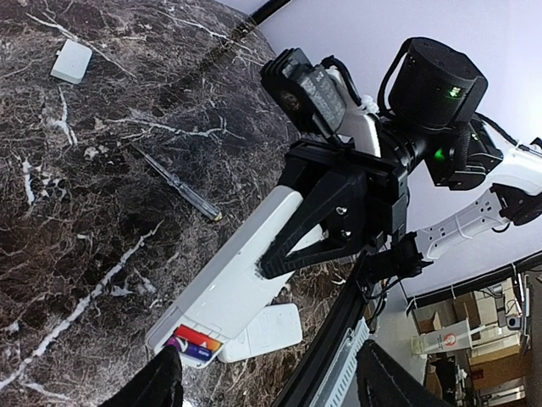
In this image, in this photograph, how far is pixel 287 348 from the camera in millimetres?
341

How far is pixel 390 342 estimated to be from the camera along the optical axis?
59.7 cm

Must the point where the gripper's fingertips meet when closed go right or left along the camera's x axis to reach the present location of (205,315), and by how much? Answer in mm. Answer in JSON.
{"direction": "left", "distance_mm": 38}

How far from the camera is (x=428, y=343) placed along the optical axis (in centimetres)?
68.3

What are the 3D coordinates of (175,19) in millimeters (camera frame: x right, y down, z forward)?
(-156, -327, 429)

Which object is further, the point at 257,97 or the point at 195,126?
the point at 257,97

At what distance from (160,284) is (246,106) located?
352 mm

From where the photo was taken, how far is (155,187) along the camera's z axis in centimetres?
28.6

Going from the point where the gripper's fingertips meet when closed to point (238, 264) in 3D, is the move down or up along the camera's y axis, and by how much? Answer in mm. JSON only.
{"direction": "up", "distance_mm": 19}

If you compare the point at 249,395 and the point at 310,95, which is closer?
the point at 310,95

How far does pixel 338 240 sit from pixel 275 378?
8.49 inches

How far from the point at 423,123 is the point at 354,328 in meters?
0.42

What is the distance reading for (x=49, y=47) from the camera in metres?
0.23

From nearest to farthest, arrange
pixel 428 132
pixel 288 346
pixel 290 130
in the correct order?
pixel 428 132 → pixel 288 346 → pixel 290 130

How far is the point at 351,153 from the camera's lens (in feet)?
0.63

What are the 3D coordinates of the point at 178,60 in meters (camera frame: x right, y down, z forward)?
(-0.130, -0.218, 0.393)

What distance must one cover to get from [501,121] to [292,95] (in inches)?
28.82

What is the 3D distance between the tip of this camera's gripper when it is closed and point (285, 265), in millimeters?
91

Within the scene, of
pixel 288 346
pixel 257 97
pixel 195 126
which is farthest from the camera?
pixel 257 97

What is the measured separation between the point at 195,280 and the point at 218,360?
145mm

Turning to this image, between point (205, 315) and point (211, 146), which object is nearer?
point (205, 315)

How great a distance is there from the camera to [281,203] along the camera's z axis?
0.579 feet

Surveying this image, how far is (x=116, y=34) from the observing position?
12.18 inches

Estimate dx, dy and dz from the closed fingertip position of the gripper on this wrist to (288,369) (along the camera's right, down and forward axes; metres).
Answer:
(0.029, 0.154, 0.234)

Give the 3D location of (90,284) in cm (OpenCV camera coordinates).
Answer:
(-13.9, 6.4, 19.8)

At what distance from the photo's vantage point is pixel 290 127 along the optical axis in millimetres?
596

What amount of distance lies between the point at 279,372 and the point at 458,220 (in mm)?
418
